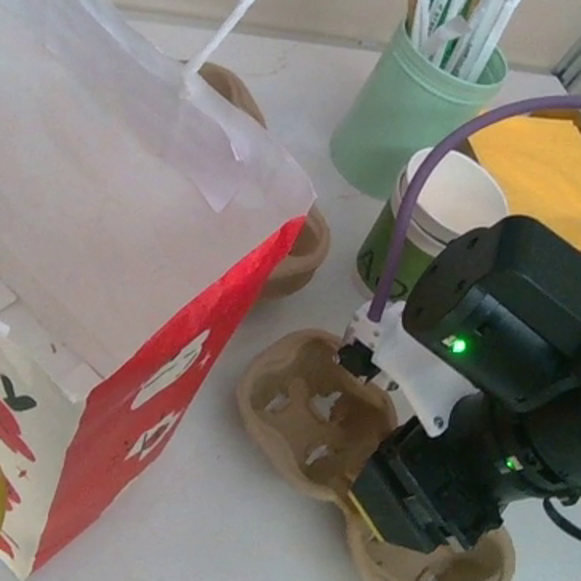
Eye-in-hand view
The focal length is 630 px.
For the fingers to line up with the paper bag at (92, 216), the hand should shift 11.4 cm to the left.
For the fingertips to be even with the paper bag, the arm must advance 22.8 cm.
